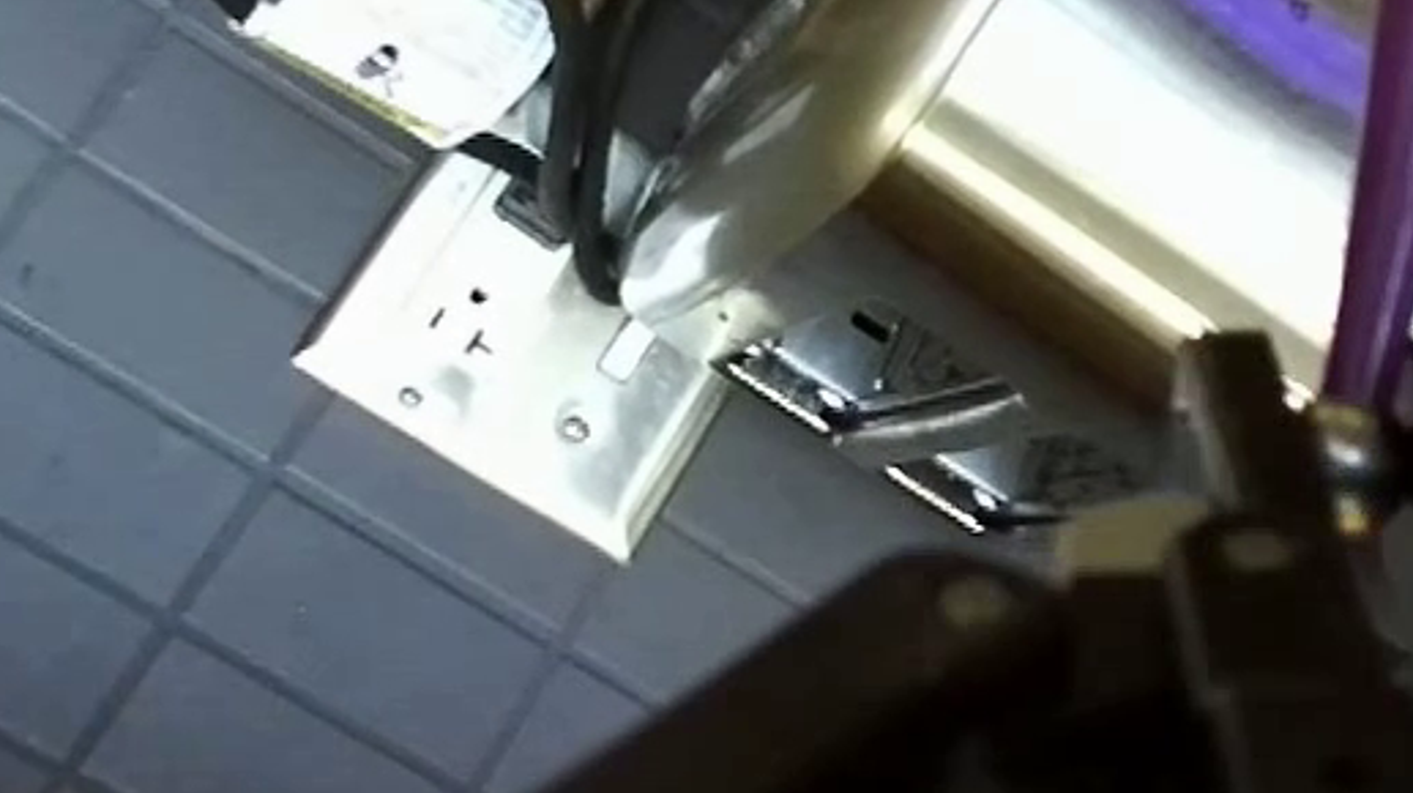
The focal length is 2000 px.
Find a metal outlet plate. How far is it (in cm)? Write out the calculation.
Location: (460, 337)
Endpoints: (369, 252), (692, 451)
Apparent size = √((692 − 369)² + (451 − 252)²) = 379 px
Actual size ≈ 11.3 cm
Depth = focal length × actual size / apparent size = 2000 × 11.3 / 379 = 59.6 cm
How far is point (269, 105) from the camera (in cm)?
59.2
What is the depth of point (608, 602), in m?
0.608
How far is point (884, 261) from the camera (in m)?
0.405
